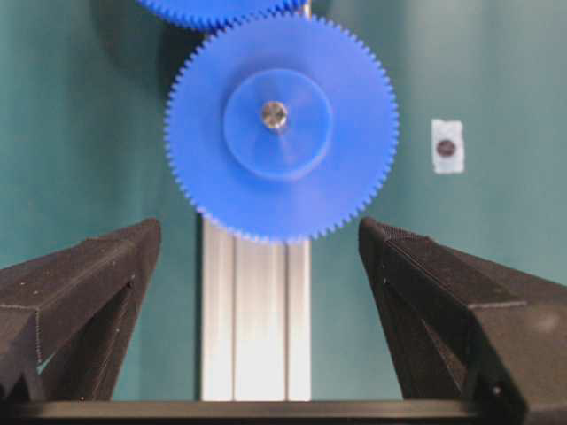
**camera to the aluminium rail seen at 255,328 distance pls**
Looks like 33.2 cm.

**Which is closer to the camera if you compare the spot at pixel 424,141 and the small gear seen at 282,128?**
It's the small gear seen at 282,128.

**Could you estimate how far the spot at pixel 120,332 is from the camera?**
Roughly 13.8 cm from the viewpoint.

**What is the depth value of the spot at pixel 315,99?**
Approximately 28.8 cm.

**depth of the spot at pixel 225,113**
Estimated at 29.1 cm.

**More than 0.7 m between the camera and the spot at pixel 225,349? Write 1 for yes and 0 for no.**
0

